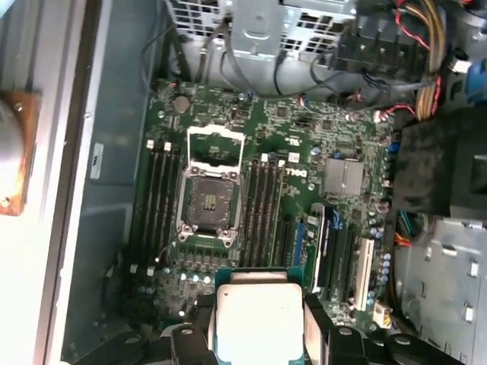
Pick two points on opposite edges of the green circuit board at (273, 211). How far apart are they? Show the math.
True size ~ 28.9 cm
Edges: (136, 195), (369, 223)
Apparent size = sqrt((369 - 136)**2 + (223 - 195)**2) = 235 px
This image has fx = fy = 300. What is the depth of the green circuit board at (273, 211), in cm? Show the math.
Distance from the camera = focal length * true size / apparent size = 300 * 28.9 / 235 = 36.9 cm
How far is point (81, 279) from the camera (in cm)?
25.7
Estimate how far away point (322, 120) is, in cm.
37.6
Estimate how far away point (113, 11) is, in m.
0.23
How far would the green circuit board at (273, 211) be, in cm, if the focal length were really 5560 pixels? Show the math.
Distance from the camera = focal length * true size / apparent size = 5560 * 28.9 / 235 = 683.8 cm
